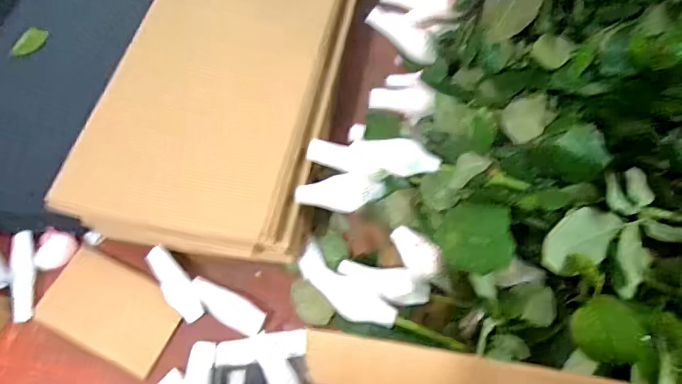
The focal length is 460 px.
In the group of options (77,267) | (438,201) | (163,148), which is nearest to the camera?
(438,201)

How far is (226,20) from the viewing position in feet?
1.953

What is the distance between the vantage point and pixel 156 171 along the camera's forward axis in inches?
21.35

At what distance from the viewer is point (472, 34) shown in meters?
0.467

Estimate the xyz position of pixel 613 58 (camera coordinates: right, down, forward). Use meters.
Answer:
(0.246, -0.121, 0.419)

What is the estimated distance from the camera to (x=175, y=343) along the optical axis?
442 millimetres

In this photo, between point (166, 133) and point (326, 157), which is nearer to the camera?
point (326, 157)

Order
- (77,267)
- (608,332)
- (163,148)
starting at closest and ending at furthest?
(608,332) < (77,267) < (163,148)

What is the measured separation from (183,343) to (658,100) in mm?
496

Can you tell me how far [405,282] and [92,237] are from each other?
13.13 inches

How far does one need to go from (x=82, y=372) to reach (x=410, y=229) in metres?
0.337

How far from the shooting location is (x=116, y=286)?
0.496 meters

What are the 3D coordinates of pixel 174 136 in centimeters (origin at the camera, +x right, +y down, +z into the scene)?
(-20.1, -6.7, 56.1)

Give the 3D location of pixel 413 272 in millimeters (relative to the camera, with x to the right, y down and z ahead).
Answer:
(64, 71, 412)

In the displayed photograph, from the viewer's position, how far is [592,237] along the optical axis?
14.34 inches

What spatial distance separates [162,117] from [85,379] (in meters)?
0.287

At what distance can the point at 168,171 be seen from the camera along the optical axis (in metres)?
0.557

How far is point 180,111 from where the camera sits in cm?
56.3

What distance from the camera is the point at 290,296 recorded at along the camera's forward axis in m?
0.463

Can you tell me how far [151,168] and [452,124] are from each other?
341 millimetres

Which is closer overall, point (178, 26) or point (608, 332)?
point (608, 332)

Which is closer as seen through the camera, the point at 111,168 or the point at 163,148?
the point at 111,168

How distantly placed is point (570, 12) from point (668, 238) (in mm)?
212
